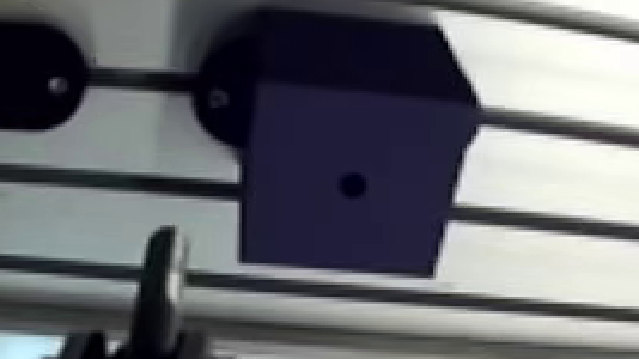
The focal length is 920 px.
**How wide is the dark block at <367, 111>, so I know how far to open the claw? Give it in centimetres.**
about 7.4 centimetres

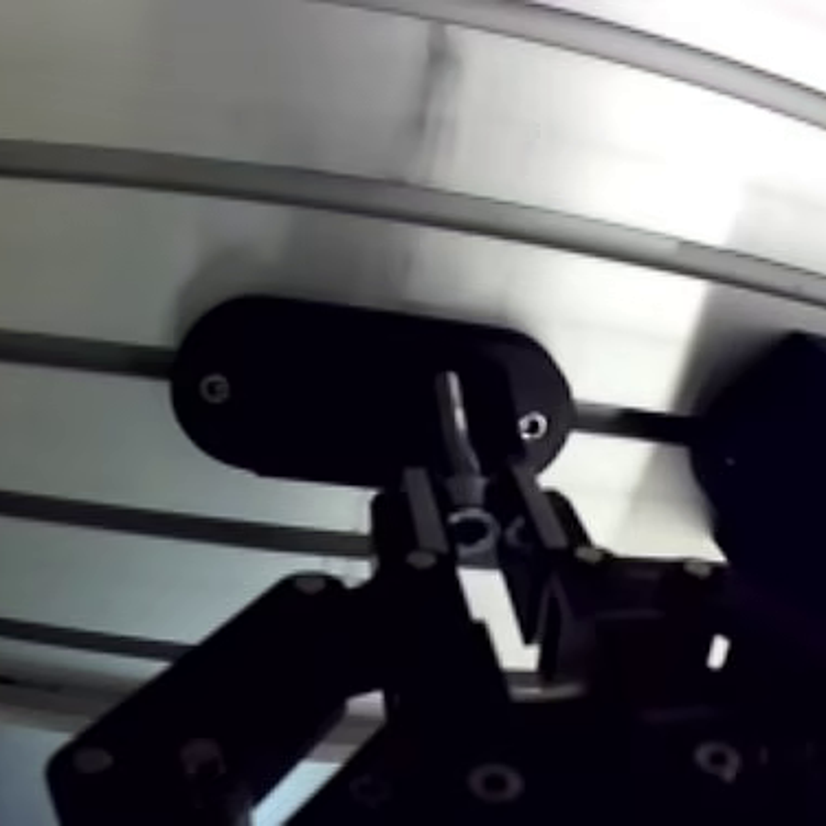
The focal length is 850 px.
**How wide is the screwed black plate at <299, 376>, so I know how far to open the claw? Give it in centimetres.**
about 4.4 centimetres

